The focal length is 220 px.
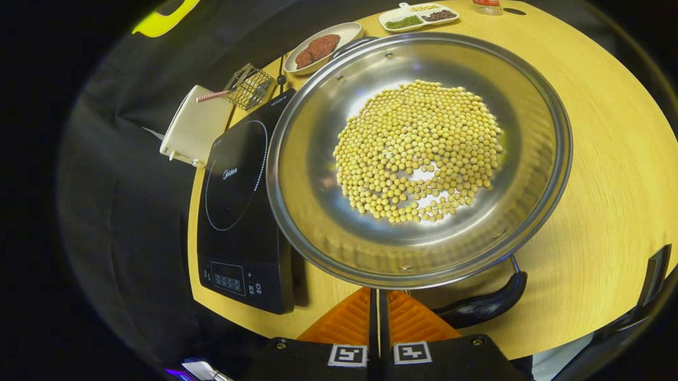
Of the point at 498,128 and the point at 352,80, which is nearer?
the point at 498,128

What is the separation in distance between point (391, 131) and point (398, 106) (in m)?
0.035

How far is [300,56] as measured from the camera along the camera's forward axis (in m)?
0.415

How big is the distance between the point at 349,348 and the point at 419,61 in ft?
0.912

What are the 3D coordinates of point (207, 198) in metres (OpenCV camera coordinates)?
(-0.257, 0.014, 0.359)

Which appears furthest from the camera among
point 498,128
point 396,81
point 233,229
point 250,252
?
point 233,229

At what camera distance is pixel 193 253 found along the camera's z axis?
459mm

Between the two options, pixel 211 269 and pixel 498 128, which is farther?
pixel 211 269

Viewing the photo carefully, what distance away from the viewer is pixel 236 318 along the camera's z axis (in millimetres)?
295

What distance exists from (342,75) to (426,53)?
0.329ft

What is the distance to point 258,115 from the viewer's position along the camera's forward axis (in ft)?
1.087

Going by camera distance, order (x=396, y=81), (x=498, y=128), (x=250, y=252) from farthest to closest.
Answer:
(x=250, y=252)
(x=396, y=81)
(x=498, y=128)

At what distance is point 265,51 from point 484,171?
0.706 meters

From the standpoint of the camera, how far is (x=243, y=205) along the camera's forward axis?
279 mm

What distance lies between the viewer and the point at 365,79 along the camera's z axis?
220 millimetres

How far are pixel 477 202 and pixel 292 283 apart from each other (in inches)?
8.36

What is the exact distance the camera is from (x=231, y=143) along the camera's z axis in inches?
14.13

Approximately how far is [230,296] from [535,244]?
0.377 meters

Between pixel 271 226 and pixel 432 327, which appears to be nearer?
pixel 432 327

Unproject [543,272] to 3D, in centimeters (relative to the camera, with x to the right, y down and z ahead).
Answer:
(16.7, 7.8, 10.4)

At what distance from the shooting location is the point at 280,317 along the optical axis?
0.241 metres

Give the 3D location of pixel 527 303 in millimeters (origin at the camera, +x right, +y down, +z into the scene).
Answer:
(154, 109, 102)

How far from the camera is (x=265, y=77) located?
0.448 m
